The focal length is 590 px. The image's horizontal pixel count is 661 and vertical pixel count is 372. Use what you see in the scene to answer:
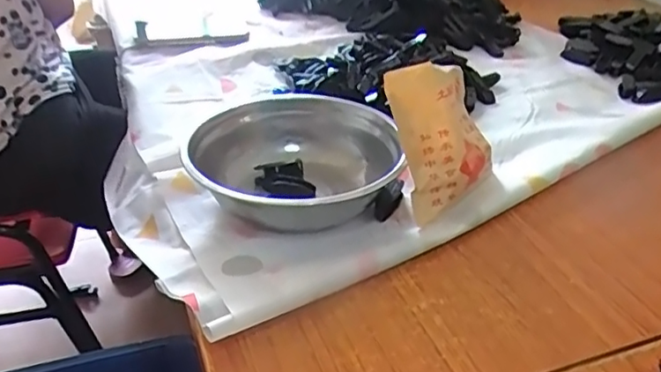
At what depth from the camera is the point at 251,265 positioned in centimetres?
47.2

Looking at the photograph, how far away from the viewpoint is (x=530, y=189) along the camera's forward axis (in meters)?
0.578

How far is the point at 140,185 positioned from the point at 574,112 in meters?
0.521

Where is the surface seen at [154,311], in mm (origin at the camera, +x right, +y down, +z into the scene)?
(-362, 259, 1215)

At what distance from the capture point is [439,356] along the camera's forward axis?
0.420 m

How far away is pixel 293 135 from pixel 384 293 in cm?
22.3

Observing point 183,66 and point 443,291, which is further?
point 183,66

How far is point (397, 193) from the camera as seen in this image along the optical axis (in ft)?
1.848

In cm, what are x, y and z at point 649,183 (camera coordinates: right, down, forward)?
(33.6, -0.2, 62.2)

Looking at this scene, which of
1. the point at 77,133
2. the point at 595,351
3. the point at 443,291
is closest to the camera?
the point at 595,351

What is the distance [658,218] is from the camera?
57.2cm

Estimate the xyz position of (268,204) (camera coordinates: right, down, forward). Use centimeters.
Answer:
(-4.9, 1.5, 46.6)

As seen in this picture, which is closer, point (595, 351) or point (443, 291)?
point (595, 351)

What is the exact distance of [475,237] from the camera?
0.530 metres

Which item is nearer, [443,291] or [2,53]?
[443,291]

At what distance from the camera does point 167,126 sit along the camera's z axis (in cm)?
64.6

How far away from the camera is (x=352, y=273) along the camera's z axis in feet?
1.544

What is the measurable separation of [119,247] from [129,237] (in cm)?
79.5

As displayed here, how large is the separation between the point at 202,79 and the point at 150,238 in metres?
0.289

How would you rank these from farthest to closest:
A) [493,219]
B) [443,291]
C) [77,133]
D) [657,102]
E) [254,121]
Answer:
[77,133] → [657,102] → [254,121] → [493,219] → [443,291]

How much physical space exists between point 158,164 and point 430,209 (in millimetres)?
274

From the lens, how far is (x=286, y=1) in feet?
3.249

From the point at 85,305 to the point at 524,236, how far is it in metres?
0.949
